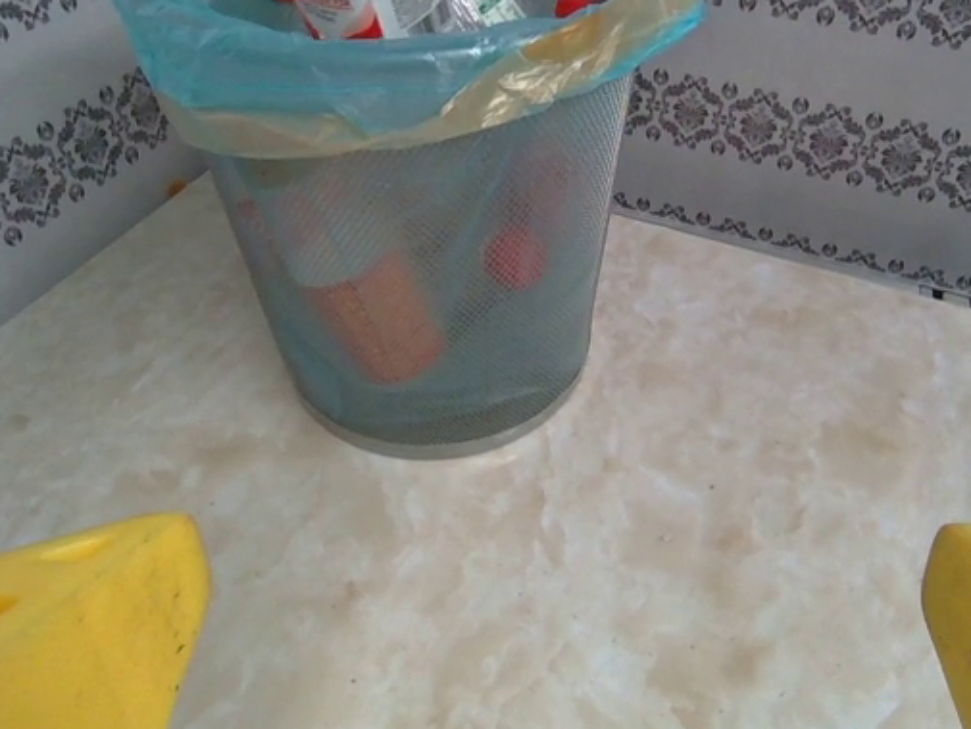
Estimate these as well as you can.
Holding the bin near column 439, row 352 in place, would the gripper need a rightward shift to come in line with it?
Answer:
no
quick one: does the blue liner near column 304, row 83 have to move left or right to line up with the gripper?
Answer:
right
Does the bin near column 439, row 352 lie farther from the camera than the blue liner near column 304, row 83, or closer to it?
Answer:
farther
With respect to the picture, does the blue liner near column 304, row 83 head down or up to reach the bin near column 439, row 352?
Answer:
down
